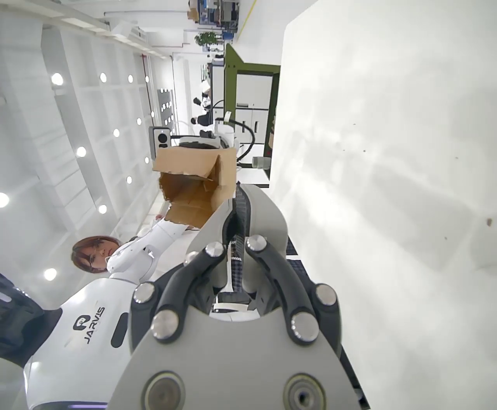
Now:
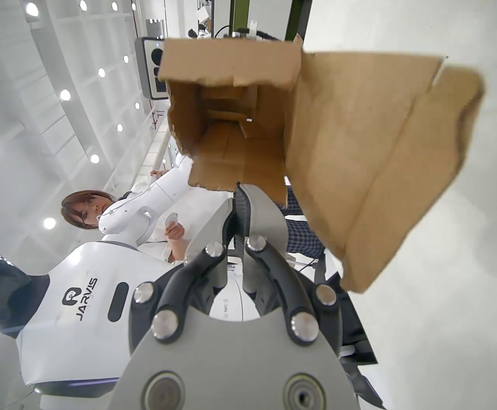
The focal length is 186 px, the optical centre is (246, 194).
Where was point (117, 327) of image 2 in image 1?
[119, 351]
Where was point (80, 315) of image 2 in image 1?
[88, 339]
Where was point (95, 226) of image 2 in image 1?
[101, 270]
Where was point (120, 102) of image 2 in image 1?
[131, 157]
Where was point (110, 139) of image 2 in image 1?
[119, 191]
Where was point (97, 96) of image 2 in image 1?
[111, 153]
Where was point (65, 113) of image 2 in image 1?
[79, 168]
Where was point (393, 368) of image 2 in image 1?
[370, 383]
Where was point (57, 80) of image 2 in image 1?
[75, 138]
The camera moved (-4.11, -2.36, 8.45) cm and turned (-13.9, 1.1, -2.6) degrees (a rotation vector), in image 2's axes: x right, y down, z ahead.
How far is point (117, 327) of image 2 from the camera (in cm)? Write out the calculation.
Same point in image 1: (119, 351)
Lens distortion: too large to triangulate
Depth by eye ≈ 30.6 cm
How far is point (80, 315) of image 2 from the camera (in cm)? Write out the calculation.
Same point in image 1: (88, 339)
Lens distortion: too large to triangulate
Depth by eye ≈ 28.4 cm
